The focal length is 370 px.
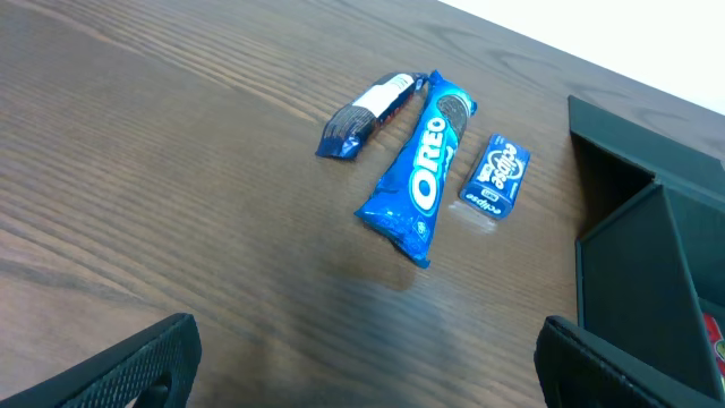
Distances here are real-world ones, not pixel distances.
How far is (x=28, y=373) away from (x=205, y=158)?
0.151 metres

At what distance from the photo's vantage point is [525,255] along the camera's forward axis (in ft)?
0.917

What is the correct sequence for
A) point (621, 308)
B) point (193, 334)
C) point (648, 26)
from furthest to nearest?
point (648, 26) > point (621, 308) > point (193, 334)

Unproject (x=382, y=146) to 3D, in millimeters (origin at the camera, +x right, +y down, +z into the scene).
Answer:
(14, -50, 313)

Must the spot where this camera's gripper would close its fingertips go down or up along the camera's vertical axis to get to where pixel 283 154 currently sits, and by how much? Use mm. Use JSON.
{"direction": "up", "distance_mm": 72}

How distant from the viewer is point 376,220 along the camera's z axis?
0.229 metres

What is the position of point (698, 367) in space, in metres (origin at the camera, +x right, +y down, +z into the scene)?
(0.152, 0.074, 0.166)

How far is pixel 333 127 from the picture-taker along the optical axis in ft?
0.929

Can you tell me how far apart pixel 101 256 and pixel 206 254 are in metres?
0.055

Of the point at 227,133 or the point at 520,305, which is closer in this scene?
the point at 520,305

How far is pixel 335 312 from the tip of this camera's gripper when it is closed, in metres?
0.127

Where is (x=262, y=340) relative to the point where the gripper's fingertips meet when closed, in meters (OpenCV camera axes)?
(-0.055, 0.040, 0.103)

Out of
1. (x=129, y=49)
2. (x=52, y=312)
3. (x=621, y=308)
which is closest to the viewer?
(x=52, y=312)

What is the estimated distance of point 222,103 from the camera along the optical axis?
29.7 centimetres

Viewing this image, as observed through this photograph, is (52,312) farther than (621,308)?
No

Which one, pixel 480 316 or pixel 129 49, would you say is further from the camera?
pixel 129 49

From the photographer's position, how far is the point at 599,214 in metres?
0.330

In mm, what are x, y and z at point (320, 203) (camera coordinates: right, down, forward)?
(-32, -1, 262)

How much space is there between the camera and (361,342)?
0.211 metres

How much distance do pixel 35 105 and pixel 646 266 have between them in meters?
0.414

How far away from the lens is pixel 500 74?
44.4cm

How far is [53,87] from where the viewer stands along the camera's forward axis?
26.6 centimetres

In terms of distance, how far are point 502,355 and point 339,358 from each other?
0.103 m

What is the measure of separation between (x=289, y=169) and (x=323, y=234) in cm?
6.0

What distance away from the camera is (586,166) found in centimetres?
37.2

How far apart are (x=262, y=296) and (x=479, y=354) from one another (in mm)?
136

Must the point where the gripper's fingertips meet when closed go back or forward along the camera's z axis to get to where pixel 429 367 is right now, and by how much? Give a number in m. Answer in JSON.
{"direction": "forward", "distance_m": 0.116}
